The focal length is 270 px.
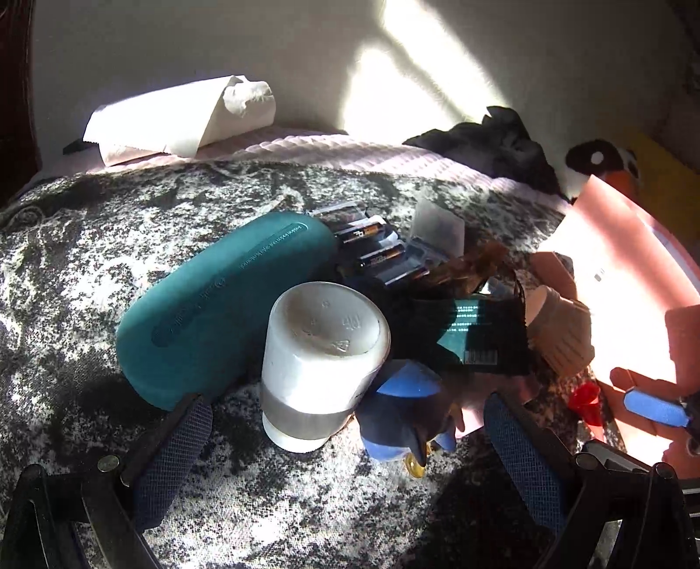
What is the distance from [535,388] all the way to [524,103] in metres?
0.69

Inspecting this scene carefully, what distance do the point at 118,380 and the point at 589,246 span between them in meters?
0.39

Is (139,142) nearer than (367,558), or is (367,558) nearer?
(367,558)

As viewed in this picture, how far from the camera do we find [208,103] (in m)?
0.26

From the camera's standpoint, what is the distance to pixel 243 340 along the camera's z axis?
143mm

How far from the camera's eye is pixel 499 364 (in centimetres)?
16.2

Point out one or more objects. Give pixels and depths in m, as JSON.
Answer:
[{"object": "mottled black-and-white bedspread", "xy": [88, 262], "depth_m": 0.162}, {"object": "white cylindrical plastic bottle", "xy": [323, 363], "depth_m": 0.091}]

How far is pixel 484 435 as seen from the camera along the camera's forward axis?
0.16 m

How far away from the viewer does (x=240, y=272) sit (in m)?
0.16

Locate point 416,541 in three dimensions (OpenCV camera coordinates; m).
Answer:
(0.033, 0.124, 0.114)

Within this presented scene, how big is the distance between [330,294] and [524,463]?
87 mm

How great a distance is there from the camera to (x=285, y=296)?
104mm

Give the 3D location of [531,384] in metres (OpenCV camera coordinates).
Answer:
(0.113, 0.057, 0.162)

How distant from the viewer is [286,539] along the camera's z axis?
0.342ft

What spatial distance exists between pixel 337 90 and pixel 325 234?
17.42 inches

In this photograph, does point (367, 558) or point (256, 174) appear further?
point (256, 174)

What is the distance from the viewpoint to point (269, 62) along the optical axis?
1.383ft

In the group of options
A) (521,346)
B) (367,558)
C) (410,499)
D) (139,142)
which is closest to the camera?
(367,558)
